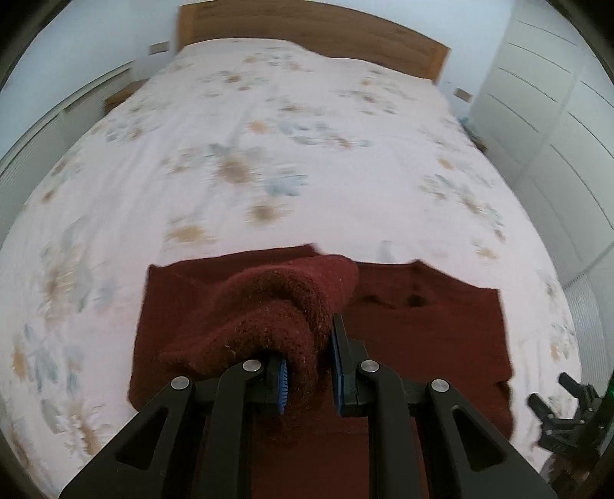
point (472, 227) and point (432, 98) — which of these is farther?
point (432, 98)

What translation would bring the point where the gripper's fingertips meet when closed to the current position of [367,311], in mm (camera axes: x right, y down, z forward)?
(74, 30, 157)

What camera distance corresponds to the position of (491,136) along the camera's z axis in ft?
3.98

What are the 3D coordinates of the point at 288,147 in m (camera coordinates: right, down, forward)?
(-0.044, -0.240, 0.466)

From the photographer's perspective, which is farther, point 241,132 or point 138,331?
point 241,132

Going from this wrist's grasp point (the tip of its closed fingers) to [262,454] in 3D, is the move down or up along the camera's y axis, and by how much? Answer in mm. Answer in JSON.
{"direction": "down", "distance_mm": 162}

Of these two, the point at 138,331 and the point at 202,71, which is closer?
the point at 138,331

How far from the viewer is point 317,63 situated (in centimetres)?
85.9

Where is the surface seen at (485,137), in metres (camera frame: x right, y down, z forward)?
(1.384, -0.956, 1.275)

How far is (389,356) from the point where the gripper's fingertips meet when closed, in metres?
0.18

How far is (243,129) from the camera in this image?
0.49 metres

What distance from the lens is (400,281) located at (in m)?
0.32

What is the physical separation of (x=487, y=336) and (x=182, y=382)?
15.79 inches

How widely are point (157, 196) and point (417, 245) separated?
0.45 m

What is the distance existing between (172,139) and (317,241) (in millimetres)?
425

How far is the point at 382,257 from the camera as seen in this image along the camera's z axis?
0.34 meters

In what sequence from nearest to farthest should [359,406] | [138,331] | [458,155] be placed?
[359,406] → [138,331] → [458,155]

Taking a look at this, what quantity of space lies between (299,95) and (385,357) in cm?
82.0

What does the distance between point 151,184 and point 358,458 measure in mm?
515

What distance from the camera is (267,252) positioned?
0.30 metres

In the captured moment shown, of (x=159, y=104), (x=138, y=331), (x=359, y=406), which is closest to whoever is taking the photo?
(x=359, y=406)

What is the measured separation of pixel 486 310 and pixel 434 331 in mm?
121

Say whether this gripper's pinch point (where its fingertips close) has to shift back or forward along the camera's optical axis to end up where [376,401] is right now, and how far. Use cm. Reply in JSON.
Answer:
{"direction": "back", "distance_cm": 7.3}

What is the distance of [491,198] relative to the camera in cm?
56.8

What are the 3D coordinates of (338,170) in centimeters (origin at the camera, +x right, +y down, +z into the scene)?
(5.9, -17.8, 44.9)

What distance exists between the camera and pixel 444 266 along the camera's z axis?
363 mm

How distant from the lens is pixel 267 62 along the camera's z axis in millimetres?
753
